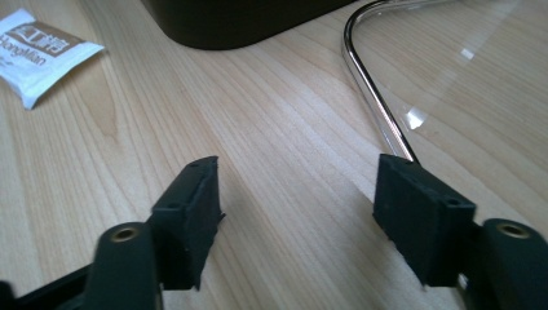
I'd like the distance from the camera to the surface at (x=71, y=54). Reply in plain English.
The surface at (x=71, y=54) sits about 147 mm away.

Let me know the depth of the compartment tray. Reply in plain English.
I can't spot any compartment tray.

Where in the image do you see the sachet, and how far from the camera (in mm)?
(x=39, y=48), 150 mm

